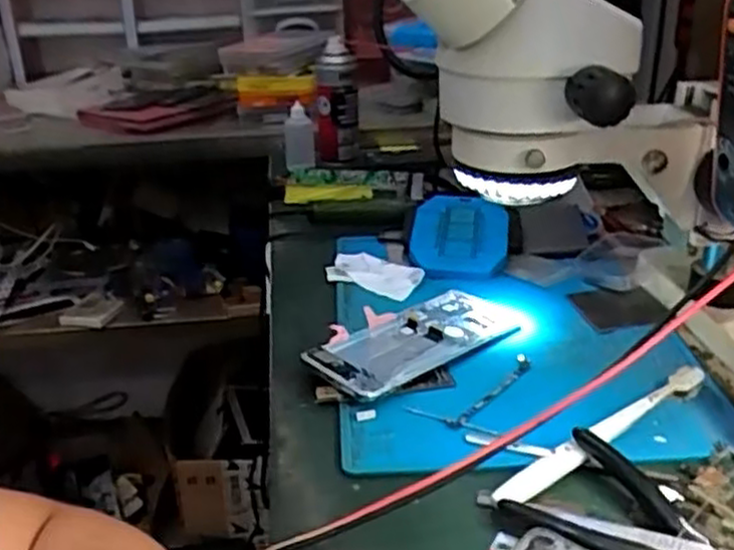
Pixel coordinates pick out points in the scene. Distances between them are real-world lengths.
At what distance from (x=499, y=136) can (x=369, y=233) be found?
0.916 ft

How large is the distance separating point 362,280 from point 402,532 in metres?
0.287

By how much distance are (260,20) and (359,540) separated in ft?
3.157

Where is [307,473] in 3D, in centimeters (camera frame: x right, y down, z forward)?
(-3.4, 11.5, 44.4)

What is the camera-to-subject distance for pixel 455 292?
62.7 centimetres

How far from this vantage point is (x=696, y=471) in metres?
0.432

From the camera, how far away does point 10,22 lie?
4.323 feet

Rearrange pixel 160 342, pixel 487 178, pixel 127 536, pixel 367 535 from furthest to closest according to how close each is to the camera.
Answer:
1. pixel 160 342
2. pixel 487 178
3. pixel 367 535
4. pixel 127 536

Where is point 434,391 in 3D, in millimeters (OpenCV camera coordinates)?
(45, 78, 512)

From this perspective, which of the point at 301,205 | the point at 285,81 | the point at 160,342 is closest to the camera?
the point at 301,205

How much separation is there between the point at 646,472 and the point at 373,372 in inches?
7.06

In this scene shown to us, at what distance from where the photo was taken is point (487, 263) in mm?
664

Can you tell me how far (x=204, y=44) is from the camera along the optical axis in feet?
3.964

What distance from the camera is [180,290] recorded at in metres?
1.148

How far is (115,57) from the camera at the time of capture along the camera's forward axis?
1259 millimetres

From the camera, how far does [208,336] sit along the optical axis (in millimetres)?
1490

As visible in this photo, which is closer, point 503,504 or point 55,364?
point 503,504

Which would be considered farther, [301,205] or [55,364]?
[55,364]

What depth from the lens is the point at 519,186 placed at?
494mm

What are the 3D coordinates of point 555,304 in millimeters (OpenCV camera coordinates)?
(152, 24, 617)

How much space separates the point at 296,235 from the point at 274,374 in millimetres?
253

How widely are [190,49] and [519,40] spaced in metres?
0.882
